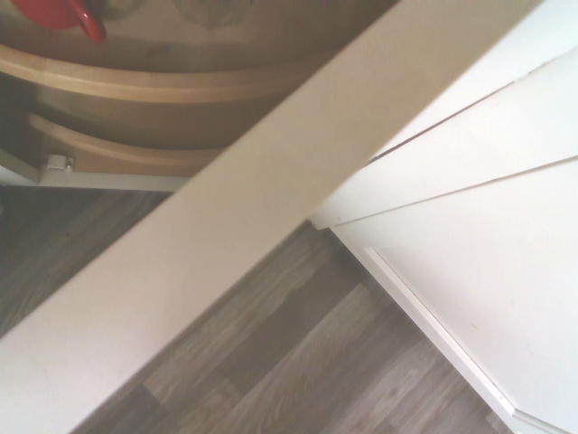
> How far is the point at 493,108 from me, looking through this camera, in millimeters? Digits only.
336
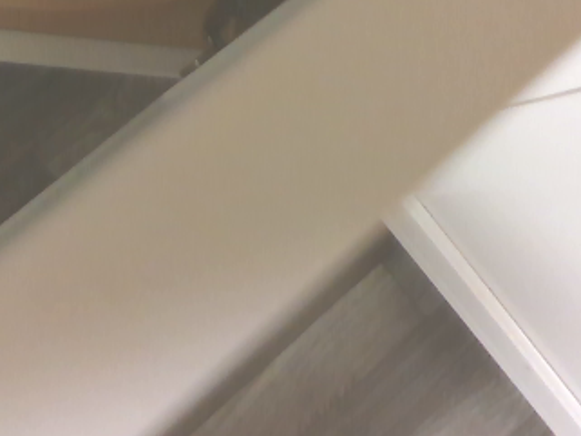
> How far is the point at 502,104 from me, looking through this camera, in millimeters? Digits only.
101
